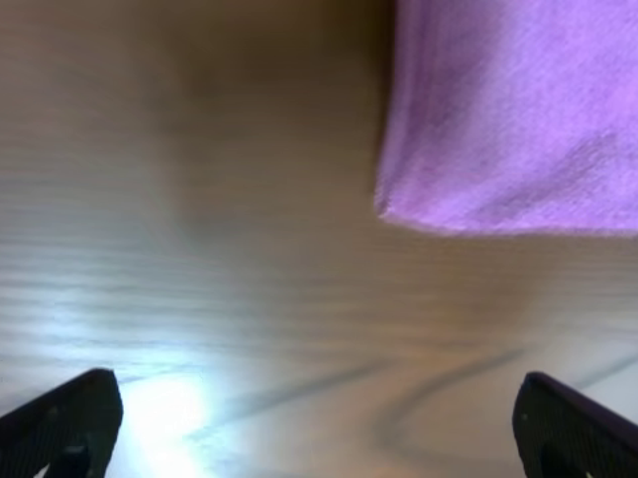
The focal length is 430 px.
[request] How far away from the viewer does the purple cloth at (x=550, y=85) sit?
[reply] 19.1 centimeters.
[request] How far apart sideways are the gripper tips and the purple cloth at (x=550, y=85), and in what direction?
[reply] Right: 10.6 centimeters.
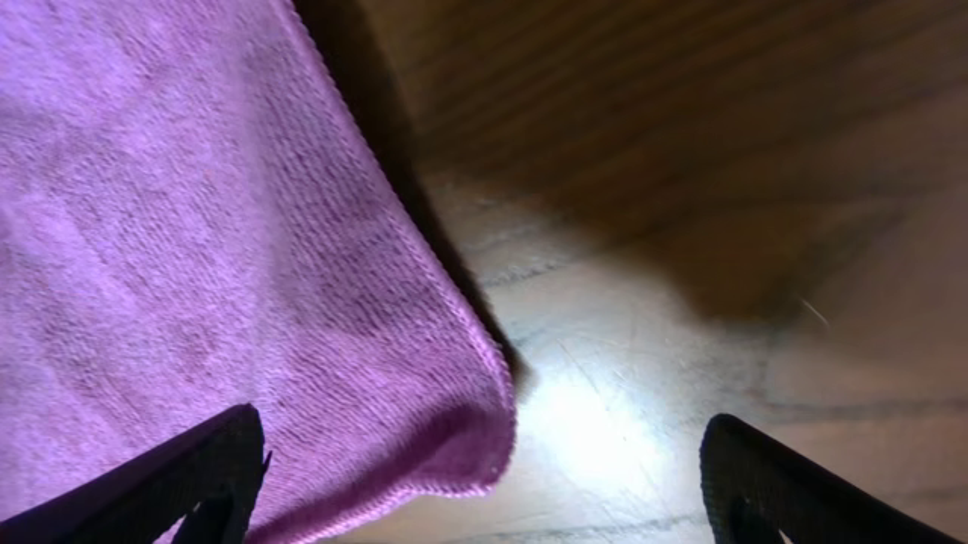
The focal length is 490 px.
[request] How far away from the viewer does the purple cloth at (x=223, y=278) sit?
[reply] 14.3 centimeters.
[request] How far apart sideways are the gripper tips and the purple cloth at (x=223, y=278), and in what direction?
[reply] Left: 7.5 centimeters.
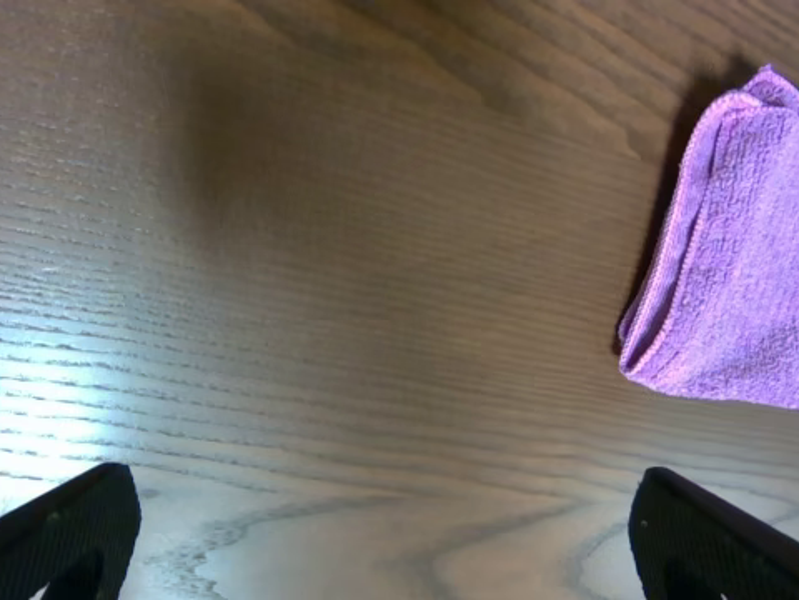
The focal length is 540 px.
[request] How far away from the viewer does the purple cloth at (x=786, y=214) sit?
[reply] 27.6 centimeters.
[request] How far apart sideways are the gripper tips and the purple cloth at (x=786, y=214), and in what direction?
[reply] Right: 21.1 centimeters.
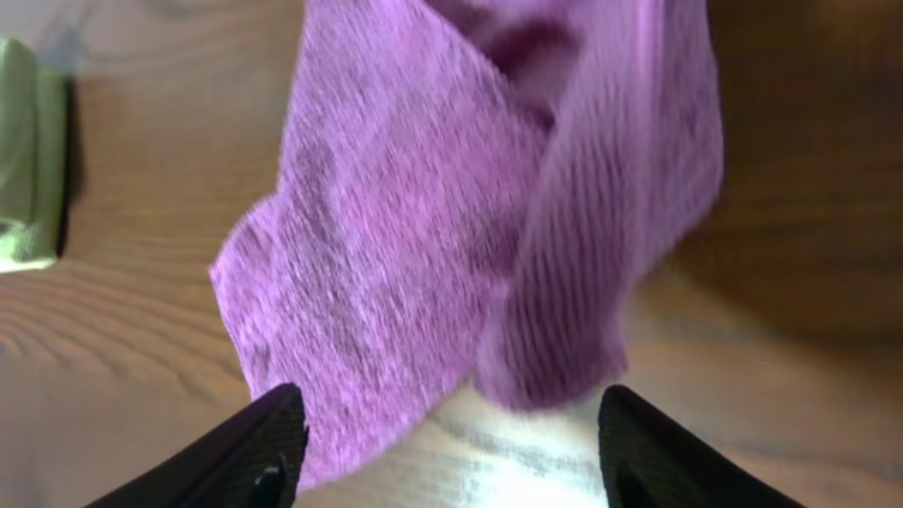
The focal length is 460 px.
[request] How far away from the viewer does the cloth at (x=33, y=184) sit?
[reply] 32.2 centimeters.
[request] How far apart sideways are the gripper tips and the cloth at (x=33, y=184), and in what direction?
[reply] Left: 29.6 centimeters.
